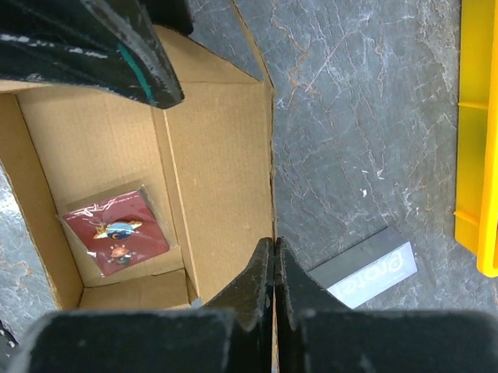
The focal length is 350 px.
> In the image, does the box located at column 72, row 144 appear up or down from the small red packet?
up
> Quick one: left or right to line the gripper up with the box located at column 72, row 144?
left
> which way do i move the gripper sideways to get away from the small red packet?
right
